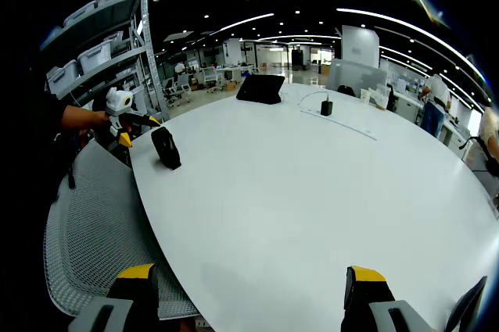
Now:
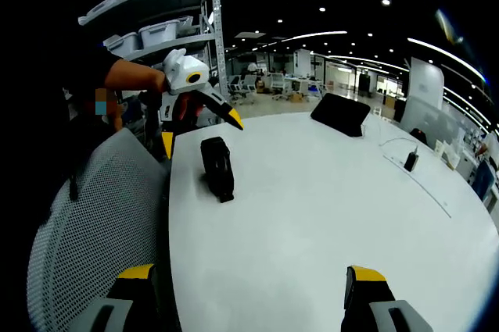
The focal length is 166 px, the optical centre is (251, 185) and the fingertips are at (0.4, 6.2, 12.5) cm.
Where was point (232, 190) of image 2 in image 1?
[179, 160]
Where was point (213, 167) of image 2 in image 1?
[163, 146]
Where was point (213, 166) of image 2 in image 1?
[162, 145]
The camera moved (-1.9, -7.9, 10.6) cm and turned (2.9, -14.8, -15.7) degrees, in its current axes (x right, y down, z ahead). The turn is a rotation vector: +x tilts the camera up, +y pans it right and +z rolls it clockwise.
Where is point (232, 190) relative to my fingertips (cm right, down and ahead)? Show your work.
Same point in image 1: (179, 160)
Lens distortion: too large to triangulate
Estimated depth ≈ 28.2 cm
Right of the camera ≈ -3.4 cm
Down from the camera ≈ 1.0 cm
Offset = (right, down, depth) - fingertips = (-3.4, 1.0, 28.2) - (0.4, 6.2, 12.5) = (-3.8, -5.2, 15.7) cm
If I closed now, would that point be between the fingertips? no
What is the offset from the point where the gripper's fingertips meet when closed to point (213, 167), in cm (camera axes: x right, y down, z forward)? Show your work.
Same point in image 1: (163, 146)
Lens distortion: too large to triangulate
Estimated depth ≈ 27.2 cm
Right of the camera ≈ -6.4 cm
Down from the camera ≈ -3.0 cm
Offset = (right, down, depth) - fingertips = (-6.4, -3.0, 27.2) - (0.4, 6.2, 12.5) = (-6.8, -9.2, 14.7) cm
If I closed now, would that point be between the fingertips? no
